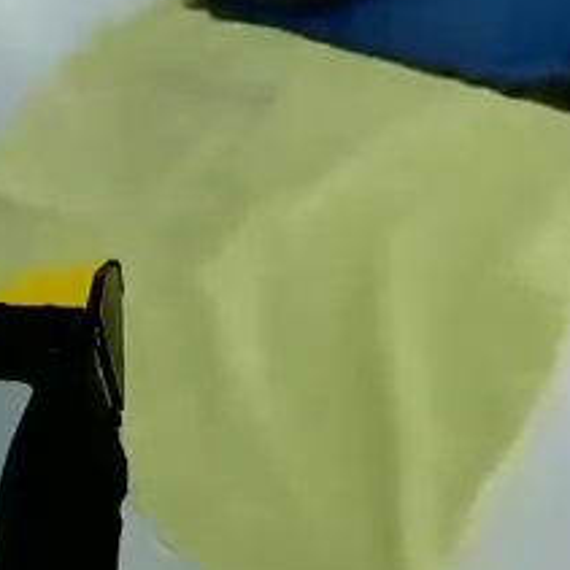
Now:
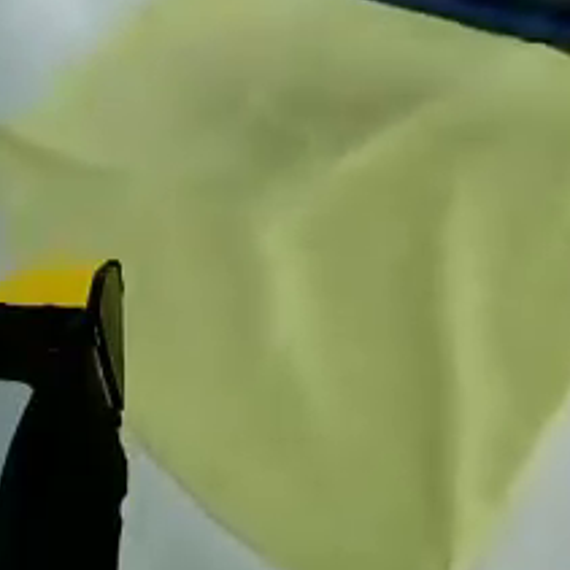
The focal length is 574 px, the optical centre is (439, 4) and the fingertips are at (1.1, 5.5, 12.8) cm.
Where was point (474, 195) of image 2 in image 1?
[416, 241]
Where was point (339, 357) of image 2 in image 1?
[287, 400]
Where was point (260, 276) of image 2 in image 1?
[209, 319]
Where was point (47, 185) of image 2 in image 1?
[4, 223]
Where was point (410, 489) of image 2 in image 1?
[362, 526]
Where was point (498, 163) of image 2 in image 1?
[440, 210]
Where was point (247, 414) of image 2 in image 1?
[203, 454]
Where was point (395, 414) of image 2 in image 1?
[345, 456]
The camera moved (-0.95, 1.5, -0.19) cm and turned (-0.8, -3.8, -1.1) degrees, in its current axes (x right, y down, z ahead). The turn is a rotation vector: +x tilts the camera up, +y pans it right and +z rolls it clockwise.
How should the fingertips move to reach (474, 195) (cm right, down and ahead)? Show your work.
Match in image 1: (416, 241)
Lens distortion: too large to triangulate
Depth by eye ≈ 20.0 cm
Right of the camera ≈ 1.3 cm
Down from the camera ≈ 7.0 cm
Offset = (right, down, depth) - fingertips = (1.3, 7.0, 20.0) - (1.1, 5.5, 12.8) = (0.2, 1.5, 7.2) cm
If I closed now, would that point be between the fingertips? no
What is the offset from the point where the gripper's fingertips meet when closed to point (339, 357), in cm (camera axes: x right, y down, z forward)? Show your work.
Match in image 1: (287, 400)
Lens distortion: too large to triangulate
Depth by eye ≈ 15.7 cm
Right of the camera ≈ -3.2 cm
Down from the camera ≈ 11.4 cm
Offset = (right, down, depth) - fingertips = (-3.2, 11.4, 15.7) - (1.1, 5.5, 12.8) = (-4.3, 5.9, 2.9) cm
If I closed now, would that point be between the fingertips? no
